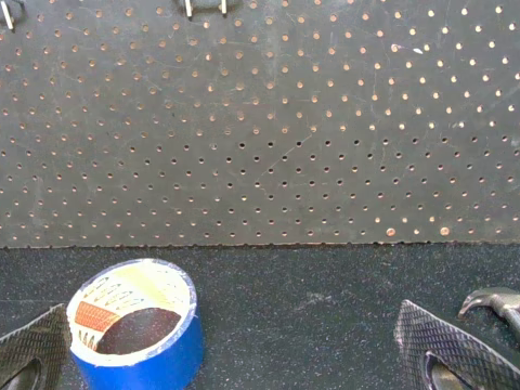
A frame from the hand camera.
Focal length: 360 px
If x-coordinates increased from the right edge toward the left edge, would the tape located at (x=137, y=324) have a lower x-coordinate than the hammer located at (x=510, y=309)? No.
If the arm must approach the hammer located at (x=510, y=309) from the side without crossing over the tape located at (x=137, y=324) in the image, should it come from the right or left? Right.
